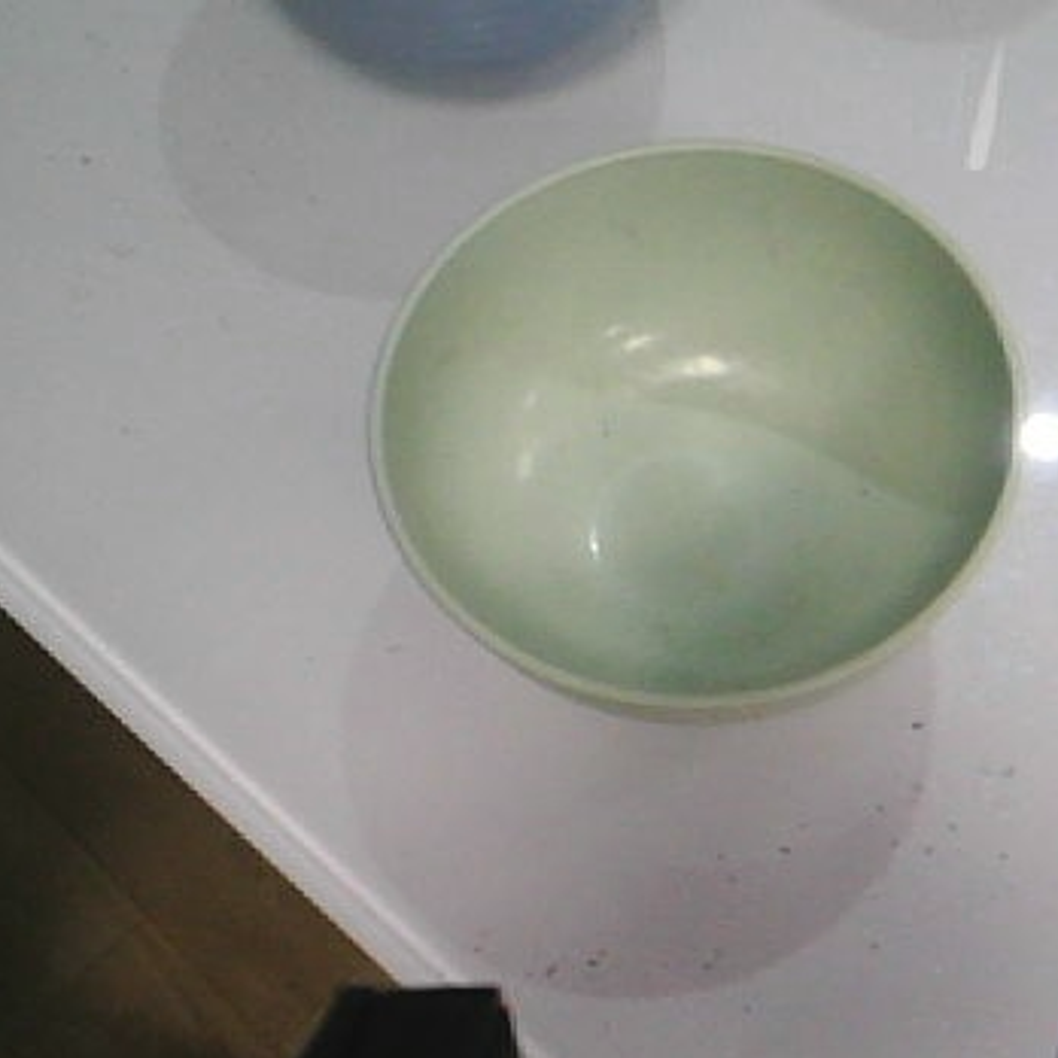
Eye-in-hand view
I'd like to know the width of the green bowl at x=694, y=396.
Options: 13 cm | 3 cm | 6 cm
13 cm
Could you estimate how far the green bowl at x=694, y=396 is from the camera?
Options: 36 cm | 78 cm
36 cm
